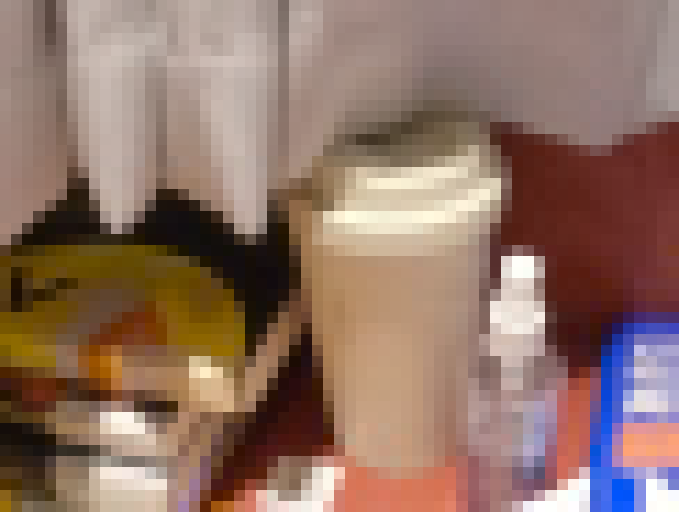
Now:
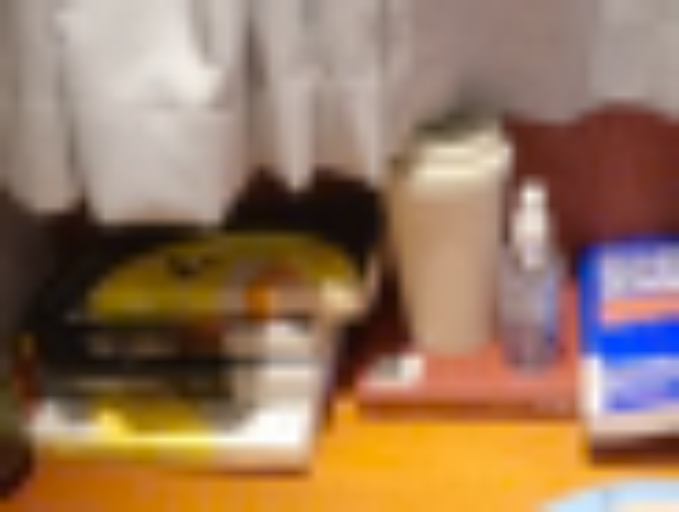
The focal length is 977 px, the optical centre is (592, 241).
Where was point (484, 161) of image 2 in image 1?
[455, 200]
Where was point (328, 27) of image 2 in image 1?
out of view
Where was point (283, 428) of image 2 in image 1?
out of view
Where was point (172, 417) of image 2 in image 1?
out of view
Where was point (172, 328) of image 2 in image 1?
out of view
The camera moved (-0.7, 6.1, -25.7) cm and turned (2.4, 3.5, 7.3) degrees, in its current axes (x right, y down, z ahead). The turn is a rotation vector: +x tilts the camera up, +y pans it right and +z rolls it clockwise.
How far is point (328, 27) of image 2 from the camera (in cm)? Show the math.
Match in image 1: out of view, so can't triangulate
Estimated depth ≈ 52.2 cm
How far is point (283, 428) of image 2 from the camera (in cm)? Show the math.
Match in image 1: out of view, so can't triangulate
Estimated depth ≈ 61.0 cm
